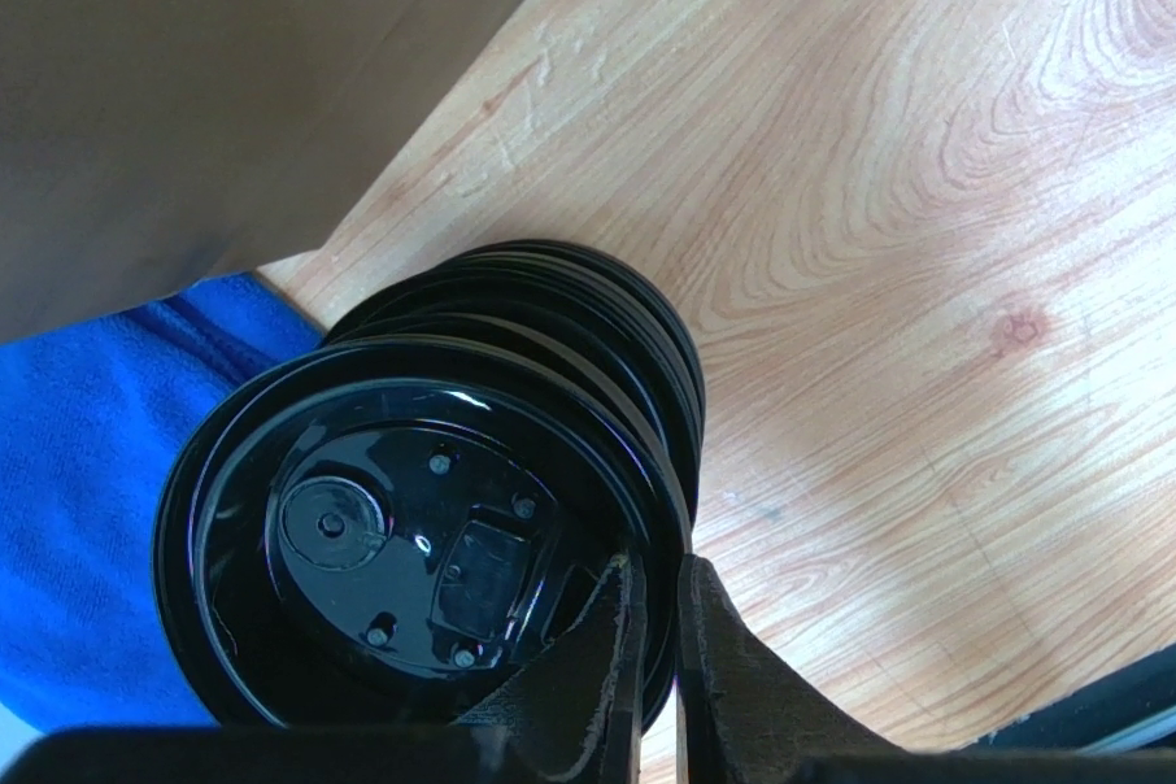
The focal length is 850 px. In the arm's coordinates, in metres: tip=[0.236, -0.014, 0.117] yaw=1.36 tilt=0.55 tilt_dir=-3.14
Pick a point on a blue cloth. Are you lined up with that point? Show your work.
Blue cloth: pixel (8, 462)
Spot straight below the gripper: (716, 415)
Offset right in the picture ≈ -0.203 m
Offset up in the picture ≈ -0.012 m
Picture right, in the arm's axes = (cos(yaw), sin(yaw)) = (cos(1.36), sin(1.36)) = (0.209, 0.978)
Picture up, in the arm's axes = (-sin(yaw), cos(yaw)) = (-0.978, 0.209)
Move = offset right × picture right + offset up × picture up = -0.203 × (0.209, 0.978) + (-0.012) × (-0.978, 0.209) = (-0.031, -0.201) m
Goal = tip + move = (0.236, -0.014) + (-0.031, -0.201) = (0.205, -0.215) m
Length of the move = √((-0.031)² + (-0.201)²) = 0.203 m
Lined up (within 0.02 m)? 0.203 ≥ 0.02, so no
